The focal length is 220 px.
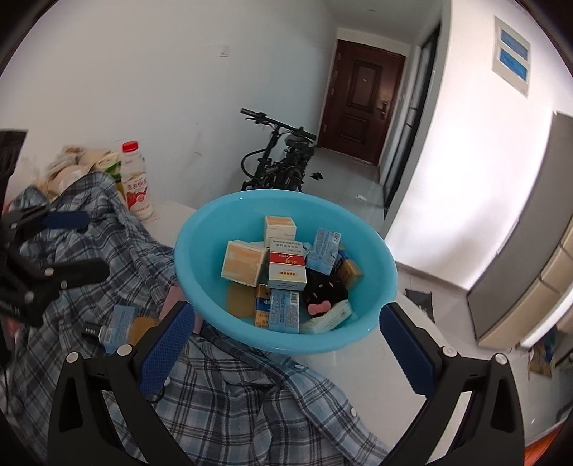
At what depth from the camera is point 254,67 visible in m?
1.267

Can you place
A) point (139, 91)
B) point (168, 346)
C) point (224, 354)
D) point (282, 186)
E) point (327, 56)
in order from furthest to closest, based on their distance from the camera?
point (327, 56) > point (282, 186) > point (139, 91) > point (224, 354) > point (168, 346)

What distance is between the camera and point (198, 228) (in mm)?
298

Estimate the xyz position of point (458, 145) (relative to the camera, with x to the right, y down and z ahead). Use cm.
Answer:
(104.0, -56.5, 92.7)

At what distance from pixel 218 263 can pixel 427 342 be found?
330mm

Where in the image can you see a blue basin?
(201, 287)

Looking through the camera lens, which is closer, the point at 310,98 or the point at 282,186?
the point at 282,186

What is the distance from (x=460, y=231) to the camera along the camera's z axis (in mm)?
1204

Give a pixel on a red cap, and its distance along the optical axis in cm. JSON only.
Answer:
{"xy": [130, 146], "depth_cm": 35.9}

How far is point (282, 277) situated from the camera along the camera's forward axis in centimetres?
30.9

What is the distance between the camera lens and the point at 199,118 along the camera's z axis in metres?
1.070

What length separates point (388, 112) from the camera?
3.039 meters

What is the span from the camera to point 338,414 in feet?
0.640

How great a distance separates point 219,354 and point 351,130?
407.6cm

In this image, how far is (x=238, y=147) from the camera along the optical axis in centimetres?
159.4

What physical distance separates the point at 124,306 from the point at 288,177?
1683 mm

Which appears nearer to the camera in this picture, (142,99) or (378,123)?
(142,99)

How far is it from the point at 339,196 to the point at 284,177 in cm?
87.2

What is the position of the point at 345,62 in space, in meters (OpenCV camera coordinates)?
(1.036, -3.048, 2.775)

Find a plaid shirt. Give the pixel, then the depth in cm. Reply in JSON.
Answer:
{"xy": [233, 405], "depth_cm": 19.8}
